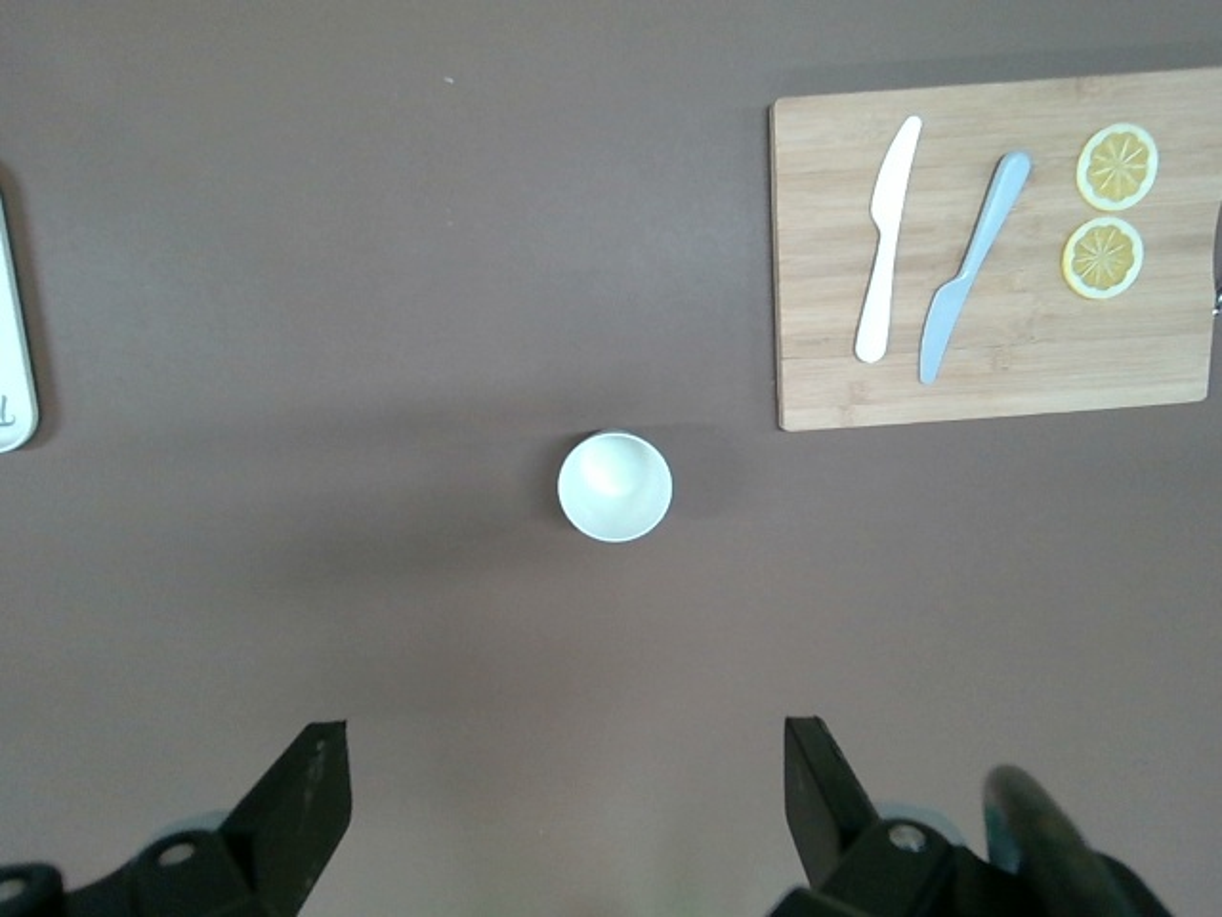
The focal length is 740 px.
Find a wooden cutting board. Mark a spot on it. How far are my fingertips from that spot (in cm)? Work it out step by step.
Where the fingertips would meet: pixel (566, 730), depth: about 16.4 cm
Wooden cutting board: pixel (1037, 348), depth: about 55.6 cm
Forward = object depth - fingertip depth = 55.6 - 16.4 = 39.2 cm
Right of the fingertips: about 33.1 cm
Down from the fingertips: about -14.5 cm
Total distance = sqrt(forward^2 + right^2 + down^2) = sqrt(39.2^2 + 33.1^2 + (-14.5)^2) = 53.3 cm
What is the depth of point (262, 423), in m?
0.570
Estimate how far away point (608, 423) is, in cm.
57.5
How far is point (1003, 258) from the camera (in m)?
0.541
